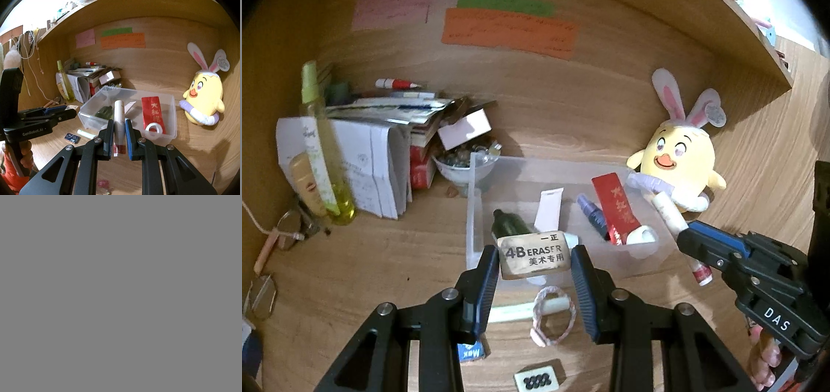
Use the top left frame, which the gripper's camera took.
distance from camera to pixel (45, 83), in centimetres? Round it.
40 centimetres from the camera.

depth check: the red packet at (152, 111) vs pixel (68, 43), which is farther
I think pixel (68, 43).

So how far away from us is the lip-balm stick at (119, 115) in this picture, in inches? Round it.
About 5 inches from the camera.

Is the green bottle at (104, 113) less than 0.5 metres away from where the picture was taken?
yep

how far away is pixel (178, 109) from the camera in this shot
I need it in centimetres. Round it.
31 centimetres from the camera.

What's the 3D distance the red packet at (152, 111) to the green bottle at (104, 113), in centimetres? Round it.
Roughly 15 centimetres.

